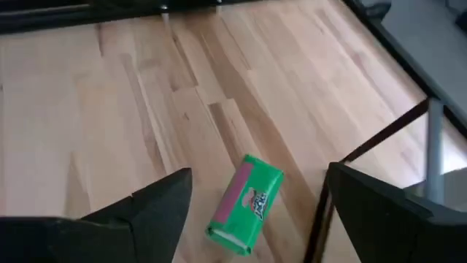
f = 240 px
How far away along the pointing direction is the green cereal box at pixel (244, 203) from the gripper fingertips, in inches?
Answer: Projected onto the approach axis, the distance from the fingertips to the green cereal box at pixel (244, 203) comes to 3.0 inches.
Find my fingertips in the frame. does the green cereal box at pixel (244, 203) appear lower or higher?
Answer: In the frame, the green cereal box at pixel (244, 203) appears lower than the fingertips.
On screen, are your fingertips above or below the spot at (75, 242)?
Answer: In the photo, the fingertips are above the spot at (75, 242).
